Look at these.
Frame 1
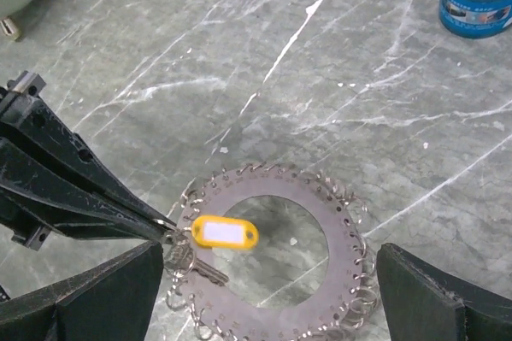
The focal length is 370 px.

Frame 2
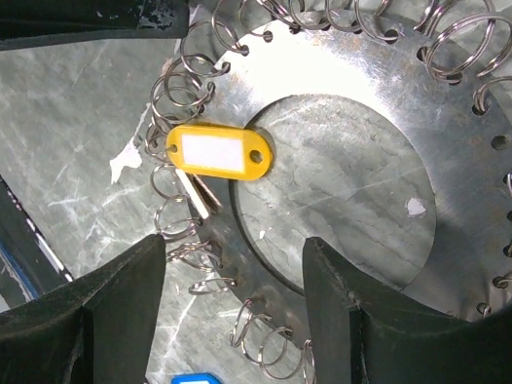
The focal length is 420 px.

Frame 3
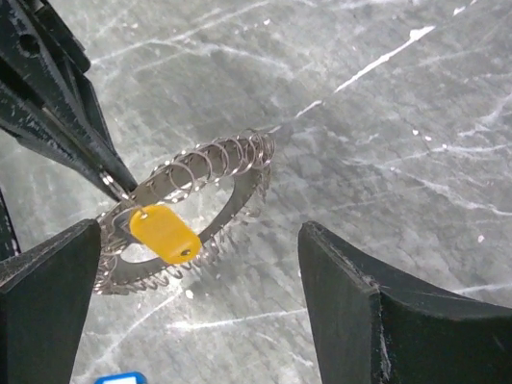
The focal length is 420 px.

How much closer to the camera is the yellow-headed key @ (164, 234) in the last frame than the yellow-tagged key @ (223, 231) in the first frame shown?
2.1in
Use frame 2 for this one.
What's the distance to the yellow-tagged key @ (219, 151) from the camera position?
around 7.0in
